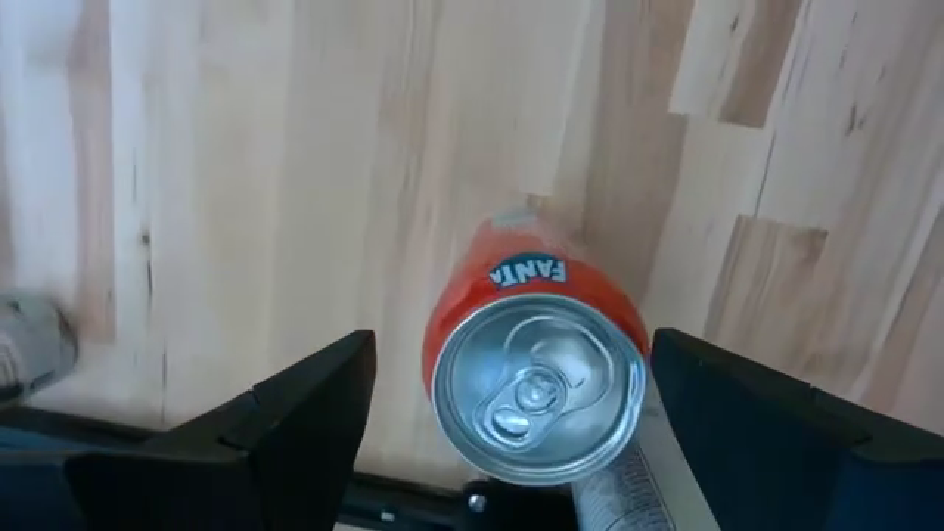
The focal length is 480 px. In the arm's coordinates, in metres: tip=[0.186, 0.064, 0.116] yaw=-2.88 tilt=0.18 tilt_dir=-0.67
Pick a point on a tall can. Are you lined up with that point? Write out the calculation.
Tall can: pixel (536, 341)
Going straight down, the gripper lands at: (519, 340)
Gap right in the picture: about 0.004 m
Gap up in the picture: about 0.000 m
Picture right, in the arm's axes = (cos(yaw), sin(yaw)) = (cos(-2.88), sin(-2.88)) = (-0.966, -0.259)
Picture up, in the arm's axes = (-sin(yaw), cos(yaw)) = (0.259, -0.966)
Move = gap right * picture right + gap up * picture up = 0.004 * (-0.966, -0.259) + 0.000 * (0.259, -0.966) = (-0.004, -0.001) m
Goal = tip + move = (0.186, 0.064) + (-0.004, -0.001) = (0.182, 0.063) m
Length of the move = sqrt((-0.004)^2 + (-0.001)^2) = 0.004 m
Lined up (within 0.02 m)? 0.004 < 0.02, so yes
